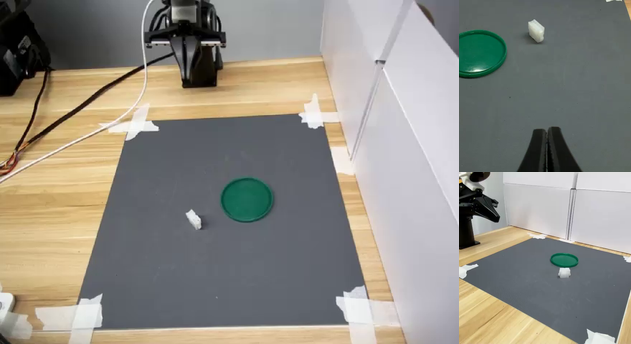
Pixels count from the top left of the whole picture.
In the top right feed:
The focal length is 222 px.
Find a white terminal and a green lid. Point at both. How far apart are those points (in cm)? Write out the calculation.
White terminal: at (536, 31), depth ≈ 32.5 cm
Green lid: at (474, 52), depth ≈ 31.8 cm
Difference across the image ≈ 9.4 cm
Depth difference = 32.5 − 31.8 = 0.7 cm
Total distance = √(difference across the image² + depth difference²) = √(9.4² + 0.7²) = 9.4 cm
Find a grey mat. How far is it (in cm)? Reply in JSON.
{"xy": [584, 88], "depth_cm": 29.0}
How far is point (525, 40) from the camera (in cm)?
34.1
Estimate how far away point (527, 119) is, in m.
0.261
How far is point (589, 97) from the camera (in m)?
0.282
